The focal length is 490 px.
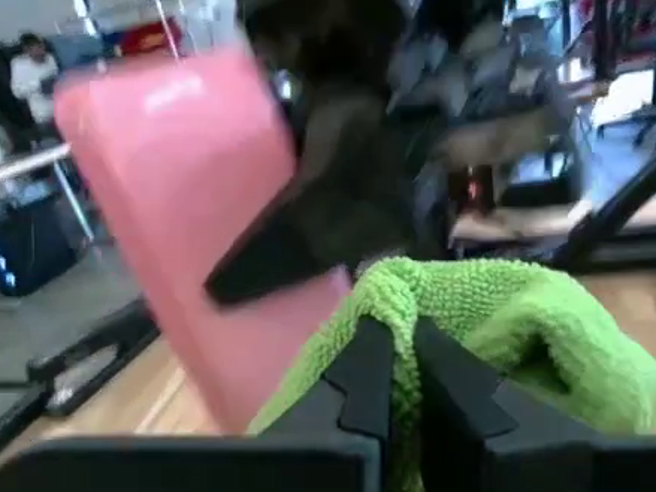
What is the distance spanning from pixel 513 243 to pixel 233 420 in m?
0.423

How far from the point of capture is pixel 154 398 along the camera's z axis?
1.506 ft

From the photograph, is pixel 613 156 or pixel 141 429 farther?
pixel 613 156

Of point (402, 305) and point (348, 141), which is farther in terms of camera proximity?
point (348, 141)

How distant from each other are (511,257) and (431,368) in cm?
44.4

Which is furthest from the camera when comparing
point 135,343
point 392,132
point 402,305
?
point 135,343

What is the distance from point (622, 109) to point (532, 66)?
3619 mm

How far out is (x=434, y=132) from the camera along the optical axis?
6.68 inches

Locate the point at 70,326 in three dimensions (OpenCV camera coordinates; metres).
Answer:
(-1.367, 0.432, 2.640)

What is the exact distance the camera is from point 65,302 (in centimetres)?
297.0

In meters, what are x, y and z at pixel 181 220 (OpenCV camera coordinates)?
(-0.044, -0.008, 0.150)

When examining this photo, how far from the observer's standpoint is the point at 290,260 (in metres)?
0.163

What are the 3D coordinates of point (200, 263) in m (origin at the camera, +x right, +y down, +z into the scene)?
(-0.039, 0.006, 0.152)

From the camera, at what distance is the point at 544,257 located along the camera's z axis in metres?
0.468

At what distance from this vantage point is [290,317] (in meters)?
0.170

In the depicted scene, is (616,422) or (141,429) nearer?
(616,422)

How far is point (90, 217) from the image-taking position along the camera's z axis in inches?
159.15

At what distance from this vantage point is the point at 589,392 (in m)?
0.084

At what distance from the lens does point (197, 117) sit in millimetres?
157

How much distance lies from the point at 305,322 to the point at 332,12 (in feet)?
0.385

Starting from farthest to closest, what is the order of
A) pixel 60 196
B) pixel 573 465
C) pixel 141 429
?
pixel 60 196
pixel 141 429
pixel 573 465

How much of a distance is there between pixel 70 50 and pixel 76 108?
4.440m

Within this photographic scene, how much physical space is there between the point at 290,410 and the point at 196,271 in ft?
0.312
